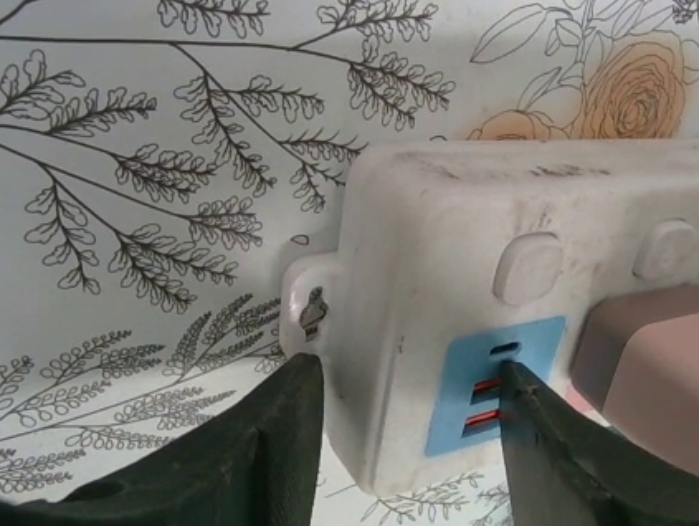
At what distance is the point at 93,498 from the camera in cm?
7.0

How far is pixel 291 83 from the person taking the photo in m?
0.12

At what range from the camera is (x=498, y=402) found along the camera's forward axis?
14.7 centimetres

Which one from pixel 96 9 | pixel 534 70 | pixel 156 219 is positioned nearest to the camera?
pixel 96 9

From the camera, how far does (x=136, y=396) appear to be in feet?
0.47

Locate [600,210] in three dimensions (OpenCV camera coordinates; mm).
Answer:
(53, -11, 133)

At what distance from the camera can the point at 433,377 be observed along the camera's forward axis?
0.14m

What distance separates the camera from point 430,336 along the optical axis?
12.9cm

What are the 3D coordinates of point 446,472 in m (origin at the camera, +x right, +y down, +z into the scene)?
(0.024, 0.051, 0.153)

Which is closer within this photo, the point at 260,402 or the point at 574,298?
the point at 260,402

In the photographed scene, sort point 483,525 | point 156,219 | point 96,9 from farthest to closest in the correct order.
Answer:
point 483,525 > point 156,219 > point 96,9

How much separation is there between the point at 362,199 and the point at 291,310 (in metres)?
0.03

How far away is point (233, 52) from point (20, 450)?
0.301ft

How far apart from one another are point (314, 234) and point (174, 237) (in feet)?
0.10

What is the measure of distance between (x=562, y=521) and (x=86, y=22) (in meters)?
0.10

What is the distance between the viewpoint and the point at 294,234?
0.461 feet

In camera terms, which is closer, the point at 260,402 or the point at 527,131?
the point at 260,402

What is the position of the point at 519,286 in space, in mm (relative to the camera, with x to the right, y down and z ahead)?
(35, 5, 130)

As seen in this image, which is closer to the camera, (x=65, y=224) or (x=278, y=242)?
(x=65, y=224)

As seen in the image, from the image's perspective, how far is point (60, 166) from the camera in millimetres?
114

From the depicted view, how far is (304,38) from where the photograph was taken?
0.12m

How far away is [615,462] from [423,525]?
0.15 meters
